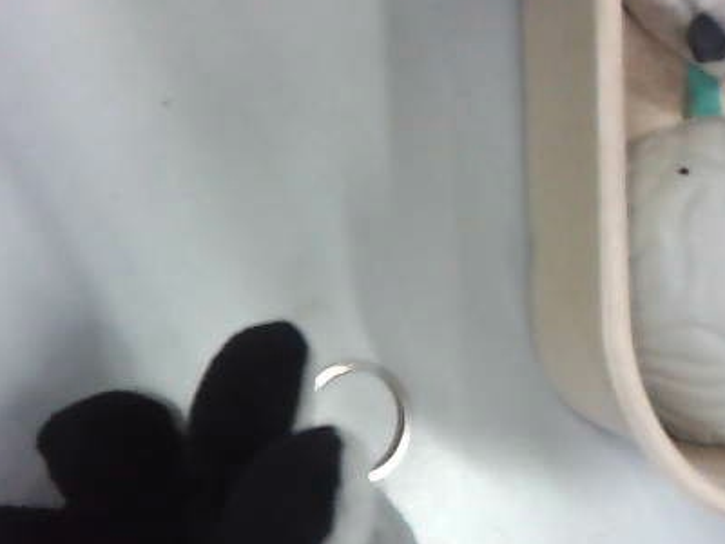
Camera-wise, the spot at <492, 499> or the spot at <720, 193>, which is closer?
the spot at <720, 193>
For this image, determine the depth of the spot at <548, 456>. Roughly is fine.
19 cm
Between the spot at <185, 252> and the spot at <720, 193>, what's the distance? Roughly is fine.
10 cm
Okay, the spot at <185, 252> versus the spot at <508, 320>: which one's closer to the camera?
the spot at <185, 252>
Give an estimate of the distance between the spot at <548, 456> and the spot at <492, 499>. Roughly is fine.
2 cm
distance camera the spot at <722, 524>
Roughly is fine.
21 cm
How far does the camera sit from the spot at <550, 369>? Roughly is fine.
19 cm
